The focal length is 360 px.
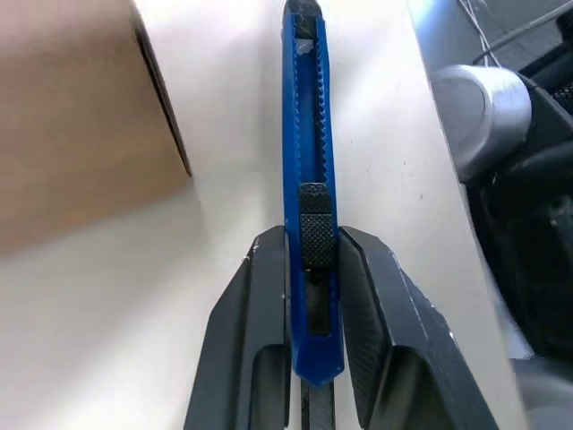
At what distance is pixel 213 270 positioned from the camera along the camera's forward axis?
10.5 centimetres

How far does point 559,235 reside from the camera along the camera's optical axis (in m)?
0.237

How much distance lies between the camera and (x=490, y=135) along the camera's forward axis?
0.273 metres

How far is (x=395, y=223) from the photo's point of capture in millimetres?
113

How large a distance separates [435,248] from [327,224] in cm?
4.2

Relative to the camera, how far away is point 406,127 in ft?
0.413

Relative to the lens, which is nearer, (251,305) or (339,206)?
(251,305)

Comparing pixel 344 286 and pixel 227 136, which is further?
pixel 227 136

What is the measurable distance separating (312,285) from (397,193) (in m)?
0.047

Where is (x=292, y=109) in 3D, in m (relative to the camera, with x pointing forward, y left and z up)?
(0.103, -0.002, 0.031)

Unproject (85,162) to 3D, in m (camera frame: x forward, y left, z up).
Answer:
(0.076, 0.043, 0.012)

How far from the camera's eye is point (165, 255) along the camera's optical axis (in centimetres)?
10.5

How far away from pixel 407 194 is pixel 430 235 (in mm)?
15

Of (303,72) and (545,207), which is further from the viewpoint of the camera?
(545,207)

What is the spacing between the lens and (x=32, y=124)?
6.3 cm

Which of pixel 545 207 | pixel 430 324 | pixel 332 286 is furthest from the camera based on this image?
pixel 545 207

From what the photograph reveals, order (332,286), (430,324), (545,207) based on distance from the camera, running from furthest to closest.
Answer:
(545,207) > (332,286) > (430,324)

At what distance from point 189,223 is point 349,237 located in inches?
1.96

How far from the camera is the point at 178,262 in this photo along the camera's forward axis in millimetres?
105

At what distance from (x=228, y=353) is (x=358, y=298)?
0.028 m

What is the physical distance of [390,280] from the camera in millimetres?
70

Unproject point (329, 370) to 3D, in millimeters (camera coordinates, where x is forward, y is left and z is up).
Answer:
(87, -11, -38)

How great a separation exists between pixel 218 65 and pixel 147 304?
3.38 inches
